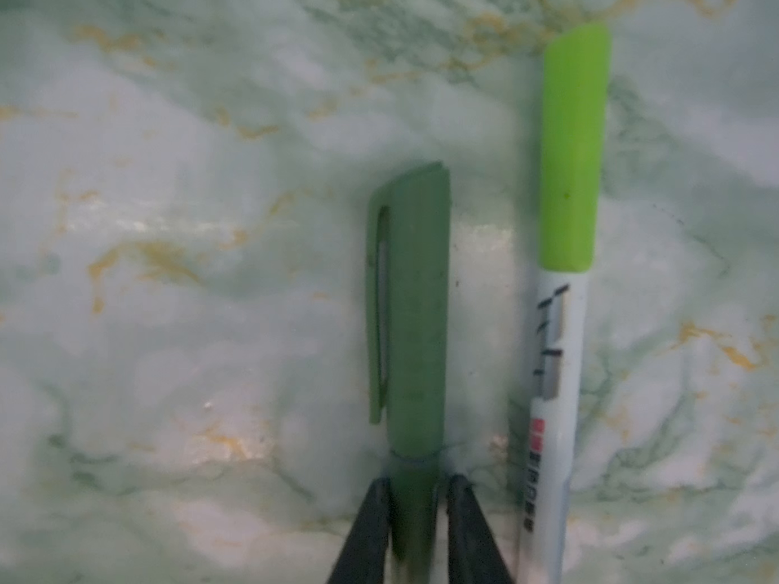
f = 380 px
How far must the jaws travel forward to reach the level of the light green pen at x=579, y=53? Answer in centimeters. Digits only. -> 1.7
Relative to my fingertips, how far to the side is the light green pen at x=579, y=53? Answer in centimeters. Digits only. Positive means left. -> -3.1
How much distance separates the camera from the dark green pen at x=410, y=431? Answer in centimeters. Digits only. -> 7.7
From the hand camera, give the light green pen at x=579, y=53's vertical offset from the gripper centerline. Answer in centimeters. Digits only. Count up as positive. -> 9.1
I'm the arm. In my wrist camera, how far is the dark green pen at x=410, y=431 above or below where I'm pointing? Answer in centimeters. Digits only. Count up as positive. -> 2.7
